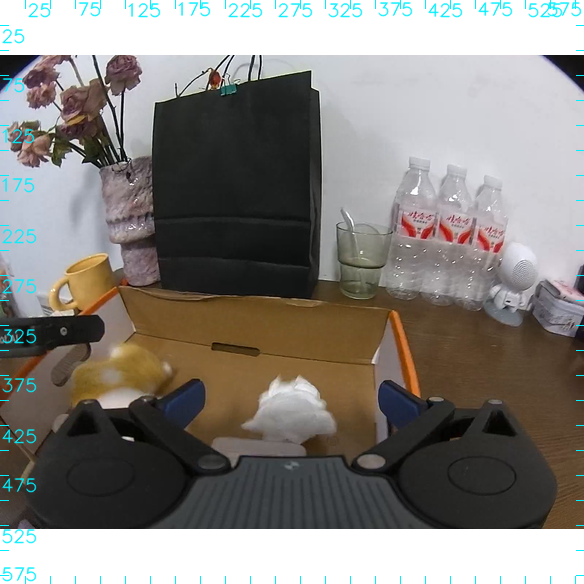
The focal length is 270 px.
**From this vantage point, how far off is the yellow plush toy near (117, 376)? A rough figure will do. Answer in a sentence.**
The depth is 186mm.

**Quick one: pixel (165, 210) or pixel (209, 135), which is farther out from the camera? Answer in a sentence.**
Pixel (165, 210) is the farther one.

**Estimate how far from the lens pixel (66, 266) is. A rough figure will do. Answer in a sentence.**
I'd estimate 658mm.

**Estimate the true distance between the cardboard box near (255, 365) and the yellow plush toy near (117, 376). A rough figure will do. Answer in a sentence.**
I'd say 145mm.

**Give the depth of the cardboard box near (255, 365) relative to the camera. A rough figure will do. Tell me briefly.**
286mm.

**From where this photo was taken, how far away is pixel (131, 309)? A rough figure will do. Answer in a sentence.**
Pixel (131, 309) sits about 310mm away.

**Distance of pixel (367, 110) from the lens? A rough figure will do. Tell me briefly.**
318mm.

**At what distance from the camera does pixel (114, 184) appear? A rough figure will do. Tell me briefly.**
Estimated at 344mm.

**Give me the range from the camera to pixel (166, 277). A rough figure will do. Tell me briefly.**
419mm.

